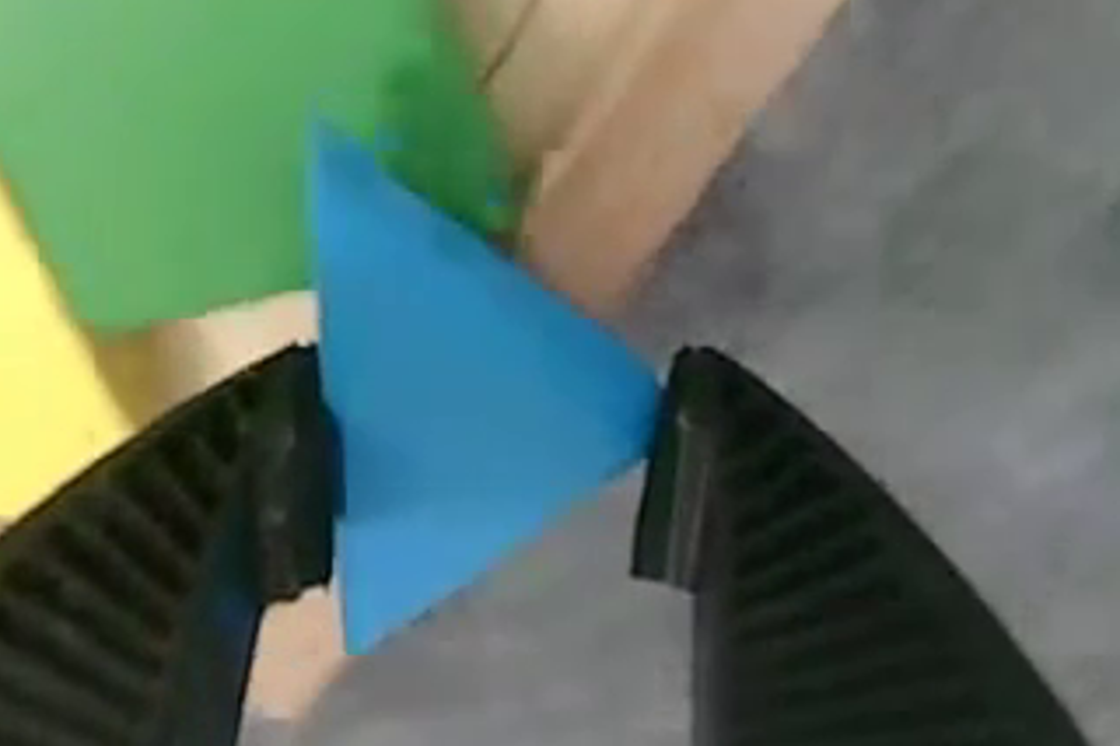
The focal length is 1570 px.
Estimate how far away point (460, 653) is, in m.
0.155
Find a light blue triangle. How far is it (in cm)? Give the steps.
Pixel: (439, 330)
Endpoints: (325, 395), (653, 372)
Span in the image = √((653 − 325)² + (395 − 372)²) = 329 px
Real span ≈ 2.5 cm
Distance = focal length × real span / span in the image = 1570 × 2.5 / 329 = 11.9 cm
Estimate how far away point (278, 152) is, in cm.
11.6
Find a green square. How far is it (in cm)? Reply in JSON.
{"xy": [187, 50], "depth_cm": 11.2}
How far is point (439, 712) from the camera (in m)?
0.159
